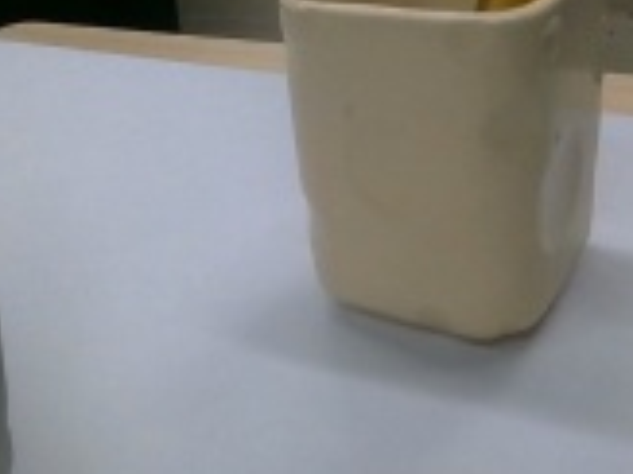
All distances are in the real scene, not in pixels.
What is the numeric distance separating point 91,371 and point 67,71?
1.029ft

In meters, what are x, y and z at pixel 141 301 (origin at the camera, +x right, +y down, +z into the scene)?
(-0.065, 0.024, 0.314)

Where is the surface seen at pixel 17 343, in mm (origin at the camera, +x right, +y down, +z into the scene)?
(-107, 38, 301)

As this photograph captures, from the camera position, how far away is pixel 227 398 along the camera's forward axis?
10.39 inches

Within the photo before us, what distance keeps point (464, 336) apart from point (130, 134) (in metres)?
0.247

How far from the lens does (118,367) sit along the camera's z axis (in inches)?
11.12

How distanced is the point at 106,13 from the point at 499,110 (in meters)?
1.315

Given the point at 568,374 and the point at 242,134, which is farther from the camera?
the point at 242,134

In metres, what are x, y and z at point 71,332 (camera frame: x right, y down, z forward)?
(-0.088, 0.034, 0.303)

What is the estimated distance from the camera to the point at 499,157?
0.751 feet

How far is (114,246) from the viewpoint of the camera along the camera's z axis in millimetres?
351

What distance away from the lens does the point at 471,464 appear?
229 millimetres

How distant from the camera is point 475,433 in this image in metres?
0.239

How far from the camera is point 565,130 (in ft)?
0.794

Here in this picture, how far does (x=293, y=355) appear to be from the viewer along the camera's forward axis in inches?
10.93

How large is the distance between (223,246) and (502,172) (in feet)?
0.468

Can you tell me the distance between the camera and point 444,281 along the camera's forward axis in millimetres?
258

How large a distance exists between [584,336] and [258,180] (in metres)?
0.172

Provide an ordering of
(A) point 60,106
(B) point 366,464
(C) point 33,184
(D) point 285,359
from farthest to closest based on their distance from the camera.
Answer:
(A) point 60,106, (C) point 33,184, (D) point 285,359, (B) point 366,464

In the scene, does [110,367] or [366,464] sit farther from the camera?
[110,367]

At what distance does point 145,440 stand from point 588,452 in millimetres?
127

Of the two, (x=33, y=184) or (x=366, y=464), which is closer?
(x=366, y=464)

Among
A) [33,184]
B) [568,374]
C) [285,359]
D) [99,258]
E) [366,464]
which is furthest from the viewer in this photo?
[33,184]
